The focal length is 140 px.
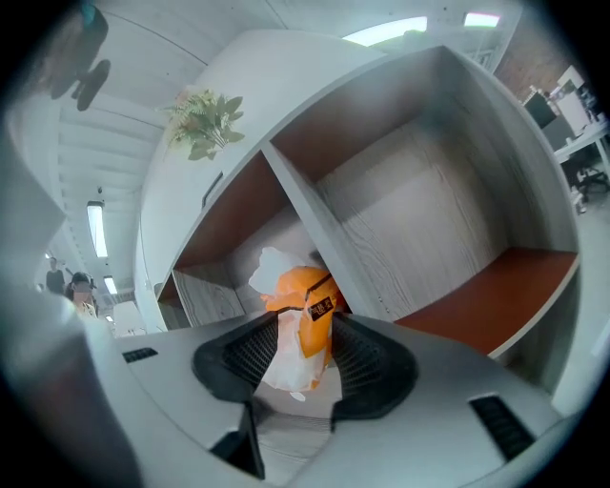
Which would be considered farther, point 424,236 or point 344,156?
point 344,156

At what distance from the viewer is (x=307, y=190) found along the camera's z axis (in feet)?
0.462

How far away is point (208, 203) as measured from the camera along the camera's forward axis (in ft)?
0.541

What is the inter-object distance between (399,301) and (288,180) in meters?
0.231

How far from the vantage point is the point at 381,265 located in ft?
0.669

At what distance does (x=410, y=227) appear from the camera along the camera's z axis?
0.606ft

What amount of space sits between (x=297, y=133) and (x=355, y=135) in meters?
0.093

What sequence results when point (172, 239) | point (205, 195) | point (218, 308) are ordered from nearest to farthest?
point (218, 308)
point (205, 195)
point (172, 239)

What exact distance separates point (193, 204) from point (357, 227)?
1.761 ft

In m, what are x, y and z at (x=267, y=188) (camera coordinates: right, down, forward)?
(-0.053, -0.074, 0.188)

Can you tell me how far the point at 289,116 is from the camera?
11.3cm

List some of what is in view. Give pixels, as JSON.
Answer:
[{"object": "pack", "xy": [311, 295]}]

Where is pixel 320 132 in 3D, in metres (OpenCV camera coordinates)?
(0.017, -0.124, 0.139)

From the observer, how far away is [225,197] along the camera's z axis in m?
0.164

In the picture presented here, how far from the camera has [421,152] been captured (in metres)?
0.167

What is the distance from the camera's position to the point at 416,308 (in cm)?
18.0

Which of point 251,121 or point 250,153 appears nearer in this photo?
point 250,153

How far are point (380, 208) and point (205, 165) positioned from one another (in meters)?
0.533
